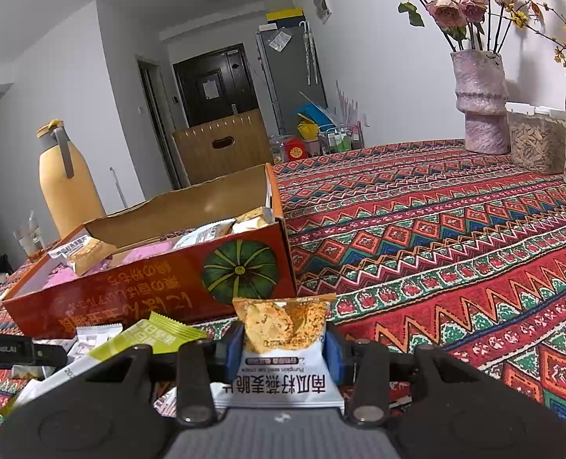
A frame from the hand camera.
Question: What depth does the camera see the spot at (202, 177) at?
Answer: Around 1.183 metres

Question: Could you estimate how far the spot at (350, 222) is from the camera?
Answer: Around 0.341 metres

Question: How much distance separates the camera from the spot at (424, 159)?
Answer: Around 0.537 metres

